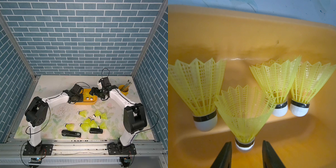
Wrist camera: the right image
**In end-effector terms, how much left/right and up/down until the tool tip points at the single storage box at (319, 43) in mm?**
88 to the right, 83 up

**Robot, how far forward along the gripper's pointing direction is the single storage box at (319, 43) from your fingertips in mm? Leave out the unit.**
62

